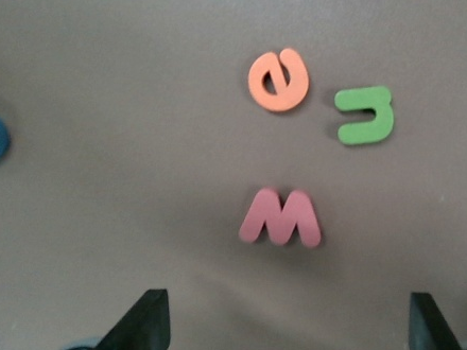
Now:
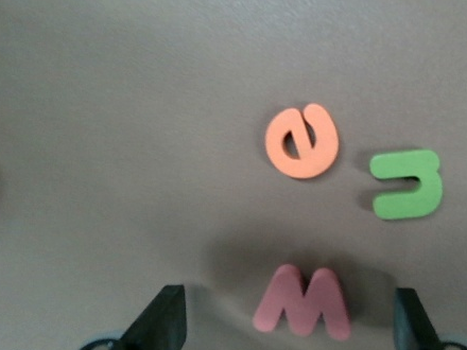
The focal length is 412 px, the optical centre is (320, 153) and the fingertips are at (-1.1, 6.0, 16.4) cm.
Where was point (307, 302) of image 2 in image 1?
[284, 217]
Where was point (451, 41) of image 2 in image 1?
out of view
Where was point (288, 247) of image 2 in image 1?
[267, 171]
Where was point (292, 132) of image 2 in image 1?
[270, 72]
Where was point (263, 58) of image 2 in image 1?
[245, 12]
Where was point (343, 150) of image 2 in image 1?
[312, 87]
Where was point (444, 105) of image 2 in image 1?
[395, 50]
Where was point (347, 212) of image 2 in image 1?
[316, 140]
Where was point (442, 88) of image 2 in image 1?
[393, 37]
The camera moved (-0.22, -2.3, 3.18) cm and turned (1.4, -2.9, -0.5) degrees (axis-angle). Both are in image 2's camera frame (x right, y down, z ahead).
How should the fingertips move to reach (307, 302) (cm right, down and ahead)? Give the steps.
In image 1: (284, 217)
Lens distortion: small
With the camera's turn undone = (284, 217) rotated by (-1.4, 2.9, 0.5) degrees = (304, 227)
Shift in y = 227 - 302 = -75 px
Pixels from centre = 227 - 153 = 74 px
Depth = (focal length * move down - pixels from centre * move ahead) / shift = (412 * (-2.3) - 74 * 3.18) / (-75) = (-947.6 - 235.32) / (-75) = -1182.92 / (-75) = 15.8 cm
Right of the camera = (x - centre x) * depth / focal length = (307 - 320) * 15.8 / 412 = -0.5 cm
Down from the camera = (y - centre y) * depth / focal length = (302 - 153) * 15.8 / 412 = 5.7 cm
Offset = (right, down, depth) - fingertips = (-0.5, 5.7, 15.8) - (-1.1, 6.0, 16.4) = (0.6, -0.3, -0.6) cm
Between the fingers? yes
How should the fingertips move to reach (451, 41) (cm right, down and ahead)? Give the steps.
In image 1: out of view, so can't triangulate
Depth by eye: about 14.5 cm
Right of the camera = (x - centre x) * depth / focal length = (451 - 320) * 14.5 / 412 = 4.6 cm
Down from the camera = (y - centre y) * depth / focal length = (41 - 153) * 14.5 / 412 = -3.9 cm
Offset = (right, down, depth) - fingertips = (4.6, -3.9, 14.5) - (-1.1, 6.0, 16.4) = (5.7, -9.9, -1.9) cm
Between the fingers? no
